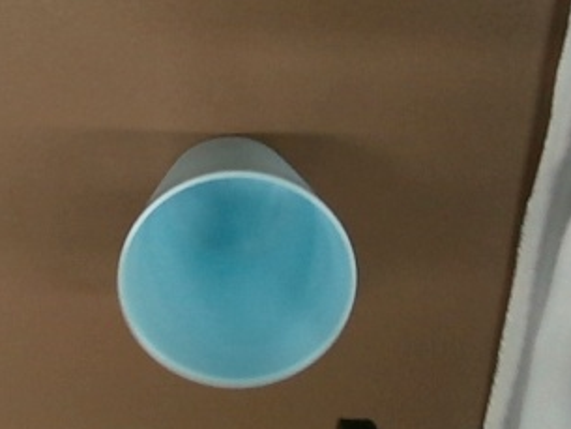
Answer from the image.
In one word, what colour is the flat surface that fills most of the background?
Brown
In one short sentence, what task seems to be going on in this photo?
The gripper seems to be positioned over a cup, perhaps to pick it up.
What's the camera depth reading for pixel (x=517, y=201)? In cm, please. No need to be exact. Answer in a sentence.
The camera is 32 centimeters from pixel (x=517, y=201).
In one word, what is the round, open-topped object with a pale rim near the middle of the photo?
Cup
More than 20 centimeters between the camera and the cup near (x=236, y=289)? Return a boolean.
true
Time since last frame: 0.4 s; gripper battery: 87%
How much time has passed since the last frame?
0.4 s
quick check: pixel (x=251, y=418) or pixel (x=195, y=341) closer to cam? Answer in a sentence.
The nearer one is pixel (x=195, y=341).
